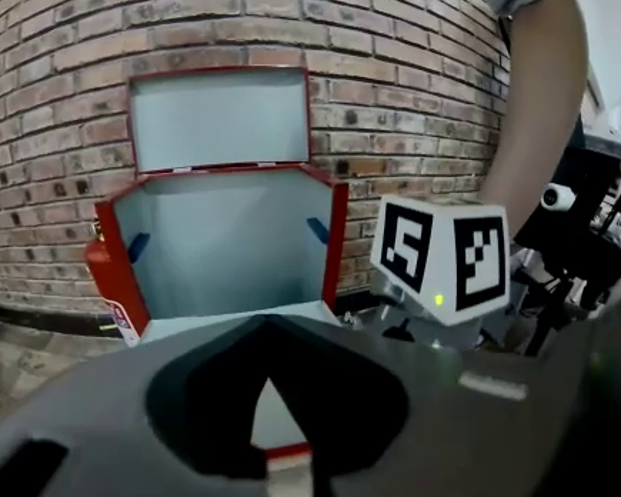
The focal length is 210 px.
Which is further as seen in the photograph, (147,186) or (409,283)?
(147,186)

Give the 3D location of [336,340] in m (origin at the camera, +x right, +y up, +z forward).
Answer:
(0.011, -0.038, 0.088)

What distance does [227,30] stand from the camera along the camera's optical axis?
270 millimetres

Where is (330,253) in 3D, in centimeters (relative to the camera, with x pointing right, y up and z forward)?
(3.2, -0.8, 35.1)

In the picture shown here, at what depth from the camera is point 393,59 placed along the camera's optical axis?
1.372 feet

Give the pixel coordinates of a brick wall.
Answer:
(12, 63)

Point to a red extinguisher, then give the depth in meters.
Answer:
(102, 263), 0.271 meters

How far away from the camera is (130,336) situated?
35.6 centimetres

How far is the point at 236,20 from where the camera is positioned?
0.867 feet

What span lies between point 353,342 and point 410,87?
0.650 metres

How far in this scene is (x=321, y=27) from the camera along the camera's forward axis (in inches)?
12.93

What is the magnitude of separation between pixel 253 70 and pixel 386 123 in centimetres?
35.4

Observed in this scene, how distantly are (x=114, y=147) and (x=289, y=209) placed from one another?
1.365 ft

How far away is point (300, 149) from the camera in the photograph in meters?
0.429

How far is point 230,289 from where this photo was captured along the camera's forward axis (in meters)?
0.534

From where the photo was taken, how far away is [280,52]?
0.331m

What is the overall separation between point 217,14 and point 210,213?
42.5cm

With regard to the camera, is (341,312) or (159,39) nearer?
(159,39)

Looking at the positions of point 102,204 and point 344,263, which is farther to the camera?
point 344,263
